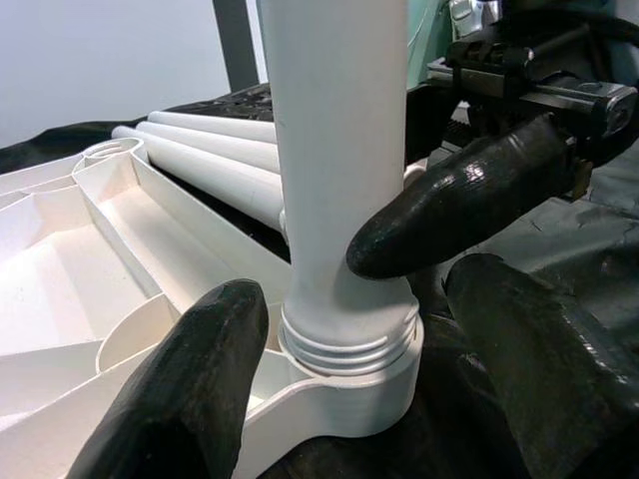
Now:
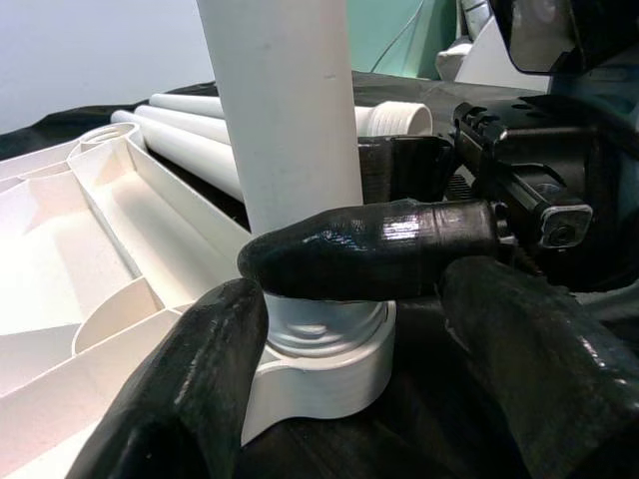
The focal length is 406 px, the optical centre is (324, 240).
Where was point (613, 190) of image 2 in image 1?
moved
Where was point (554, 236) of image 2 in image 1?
moved
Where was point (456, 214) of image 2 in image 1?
moved
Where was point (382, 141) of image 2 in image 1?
moved
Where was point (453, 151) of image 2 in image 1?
moved
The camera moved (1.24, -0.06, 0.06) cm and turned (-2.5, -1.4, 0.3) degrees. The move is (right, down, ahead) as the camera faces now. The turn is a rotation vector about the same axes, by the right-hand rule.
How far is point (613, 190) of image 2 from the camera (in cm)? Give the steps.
Match in image 1: it moved, so can't triangulate
Depth ≈ 11.3 cm
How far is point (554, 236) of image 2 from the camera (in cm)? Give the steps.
Match in image 1: it moved, so can't triangulate
Depth ≈ 10.2 cm
